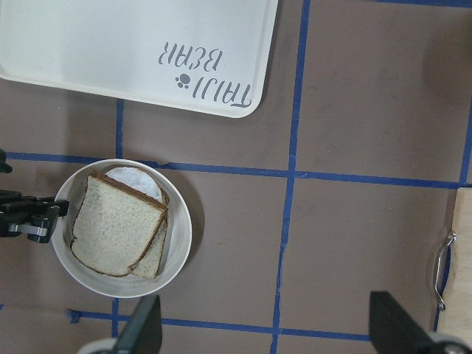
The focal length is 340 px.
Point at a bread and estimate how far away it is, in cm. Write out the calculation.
Pixel: (119, 220)
Opposite edges: (78, 212), (150, 246)
Size in pixels = √((150 − 78)² + (246 − 212)²) = 80 px
True size ≈ 10.6 cm
Distance = focal length × true size / size in pixels = 340 × 10.6 / 80 = 45.0 cm
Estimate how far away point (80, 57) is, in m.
0.469
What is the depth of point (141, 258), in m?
0.479
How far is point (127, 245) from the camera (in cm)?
47.0
